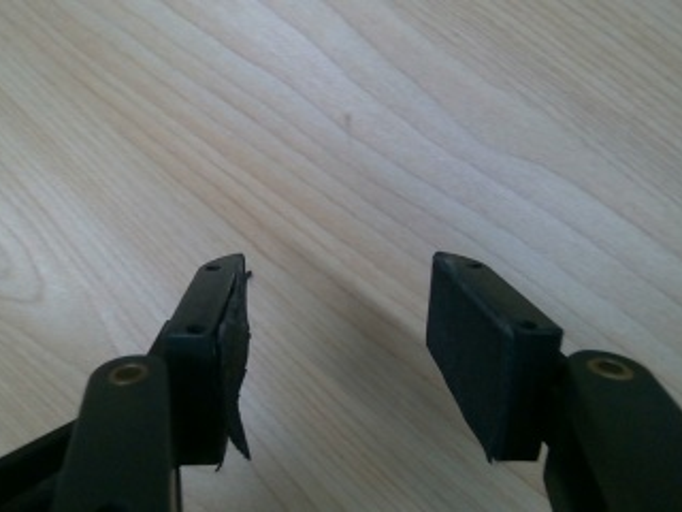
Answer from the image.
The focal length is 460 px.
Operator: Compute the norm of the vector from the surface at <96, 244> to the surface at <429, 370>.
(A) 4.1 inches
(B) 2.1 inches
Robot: (A) 4.1 inches
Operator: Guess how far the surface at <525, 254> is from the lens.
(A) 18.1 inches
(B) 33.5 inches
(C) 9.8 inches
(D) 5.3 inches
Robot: (D) 5.3 inches
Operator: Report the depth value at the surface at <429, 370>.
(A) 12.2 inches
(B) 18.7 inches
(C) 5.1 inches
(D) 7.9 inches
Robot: (C) 5.1 inches
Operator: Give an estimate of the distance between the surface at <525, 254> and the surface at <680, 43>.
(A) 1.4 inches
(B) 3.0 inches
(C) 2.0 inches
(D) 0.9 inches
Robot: (B) 3.0 inches
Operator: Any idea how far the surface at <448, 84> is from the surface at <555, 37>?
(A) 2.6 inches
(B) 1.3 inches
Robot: (B) 1.3 inches
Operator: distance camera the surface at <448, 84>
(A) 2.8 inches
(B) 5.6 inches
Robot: (B) 5.6 inches
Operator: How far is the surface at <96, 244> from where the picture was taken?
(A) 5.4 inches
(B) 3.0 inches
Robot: (A) 5.4 inches
